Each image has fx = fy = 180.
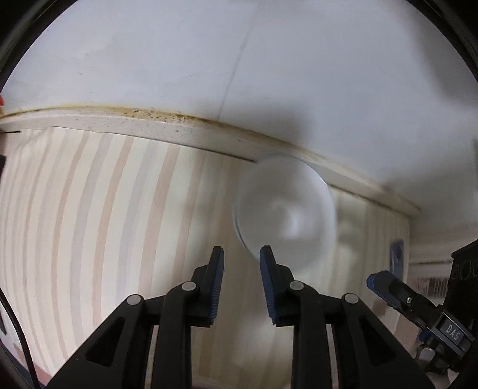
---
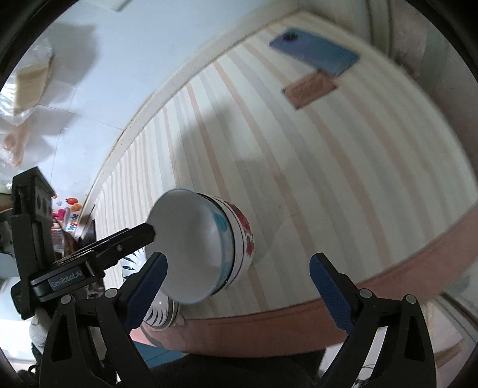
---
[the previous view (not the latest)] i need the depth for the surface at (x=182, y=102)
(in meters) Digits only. 0.172
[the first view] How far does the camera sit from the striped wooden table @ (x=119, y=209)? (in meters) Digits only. 0.184
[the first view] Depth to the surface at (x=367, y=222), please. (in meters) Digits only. 0.293
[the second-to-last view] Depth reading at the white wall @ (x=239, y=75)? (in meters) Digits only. 0.131
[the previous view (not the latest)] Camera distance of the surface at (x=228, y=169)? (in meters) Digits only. 0.230
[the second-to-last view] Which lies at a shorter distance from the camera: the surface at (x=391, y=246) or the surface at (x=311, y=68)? surface at (x=311, y=68)
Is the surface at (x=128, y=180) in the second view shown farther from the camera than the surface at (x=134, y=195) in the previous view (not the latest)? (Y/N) Y.
